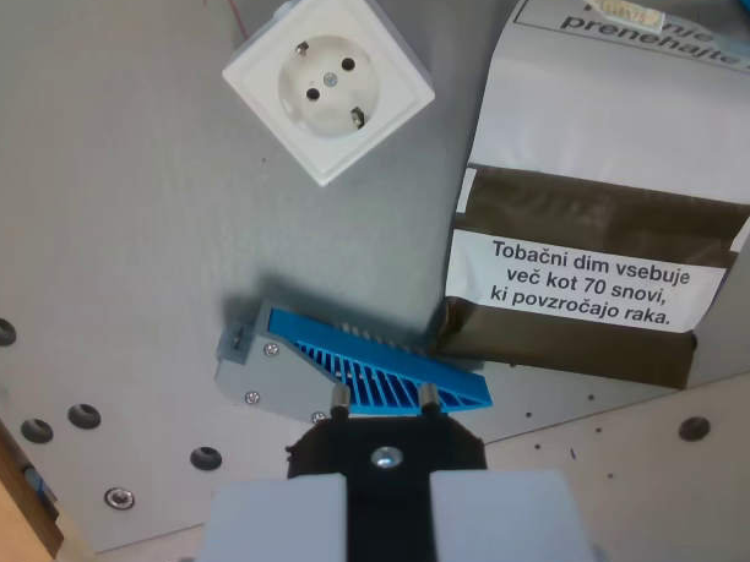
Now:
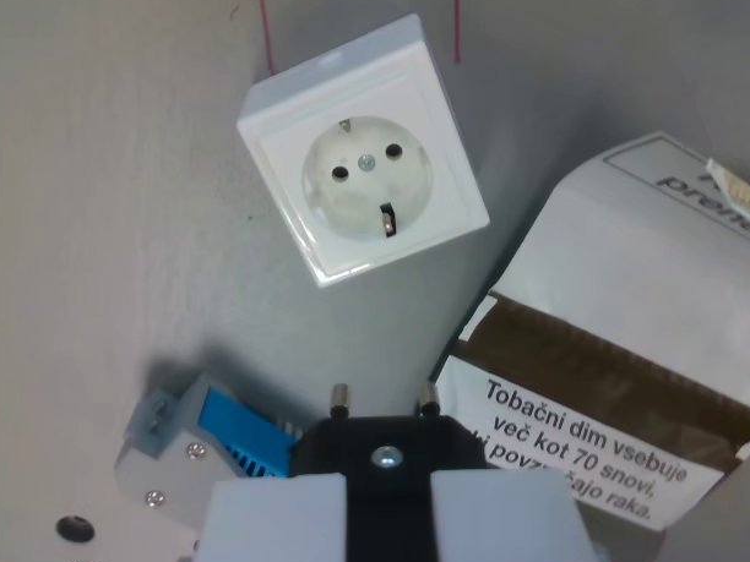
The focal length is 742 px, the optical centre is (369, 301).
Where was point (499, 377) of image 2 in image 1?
[501, 237]
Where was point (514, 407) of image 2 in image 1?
[520, 257]
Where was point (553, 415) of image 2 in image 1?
[556, 256]
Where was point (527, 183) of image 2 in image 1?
[472, 64]
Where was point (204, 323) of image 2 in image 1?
[253, 257]
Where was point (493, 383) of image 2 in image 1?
[497, 243]
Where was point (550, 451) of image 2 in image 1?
[562, 286]
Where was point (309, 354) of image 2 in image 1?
[343, 260]
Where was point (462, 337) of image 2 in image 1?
[459, 210]
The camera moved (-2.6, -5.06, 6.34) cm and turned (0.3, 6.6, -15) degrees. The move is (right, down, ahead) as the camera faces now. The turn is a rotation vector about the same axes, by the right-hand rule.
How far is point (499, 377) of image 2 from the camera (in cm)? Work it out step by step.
In image 1: (501, 237)
Lens distortion: small
Without the rotation = (501, 237) rotated by (-0.3, -6.6, 15) degrees = (426, 267)
Shift in y = 267 - 377 = -110 px
Pixels from centre = 267 - 301 = -34 px
Depth = (focal length · move down - pixels from centre · move ahead) / shift = (742 · (-5.06) - (-34) · 6.34) / (-110) = (-3754.52 - (-215.56)) / (-110) = -3538.96 / (-110) = 32.2 cm
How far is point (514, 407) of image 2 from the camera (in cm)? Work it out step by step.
In image 1: (520, 257)
Lens distortion: small
Without the rotation = (520, 257) rotated by (-0.3, -6.6, 15) degrees = (439, 290)
Shift in y = 290 - 407 = -117 px
Pixels from centre = 290 - 301 = -11 px
Depth = (focal length · move down - pixels from centre · move ahead) / shift = (742 · (-5.06) - (-11) · 6.34) / (-117) = (-3754.52 - (-69.74)) / (-117) = -3684.78 / (-117) = 31.5 cm
